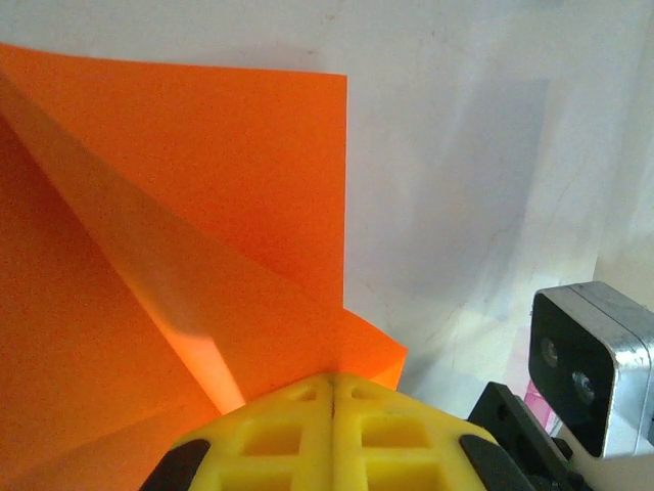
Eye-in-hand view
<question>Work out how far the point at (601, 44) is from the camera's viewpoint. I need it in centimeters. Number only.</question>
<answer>34.1</answer>
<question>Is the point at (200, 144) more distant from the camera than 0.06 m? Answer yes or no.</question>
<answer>Yes.</answer>
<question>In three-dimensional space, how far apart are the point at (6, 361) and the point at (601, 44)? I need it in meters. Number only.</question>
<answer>0.442</answer>
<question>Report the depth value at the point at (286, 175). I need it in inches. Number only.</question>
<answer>4.0</answer>
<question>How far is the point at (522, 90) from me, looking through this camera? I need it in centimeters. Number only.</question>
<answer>22.3</answer>
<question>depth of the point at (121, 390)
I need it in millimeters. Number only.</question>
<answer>81</answer>
